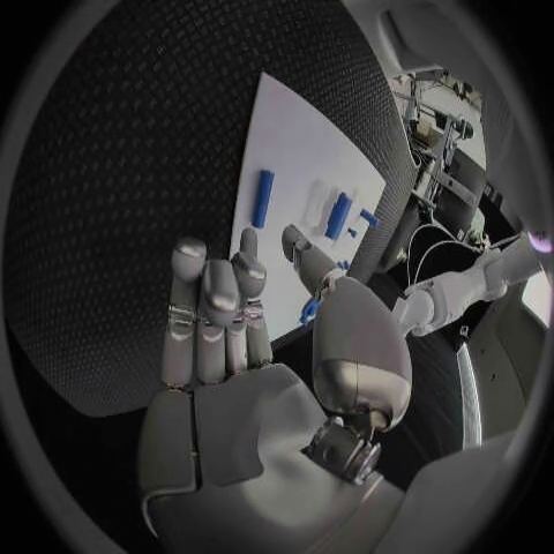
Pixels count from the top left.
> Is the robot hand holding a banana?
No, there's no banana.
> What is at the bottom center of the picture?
It is a gray robotic hand with jointed fingers.
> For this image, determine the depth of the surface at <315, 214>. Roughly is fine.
It's about 234 millimetres away.
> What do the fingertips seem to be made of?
Smooth metal or gray plastic
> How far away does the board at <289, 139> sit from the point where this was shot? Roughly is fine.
About 145 millimetres from the camera.
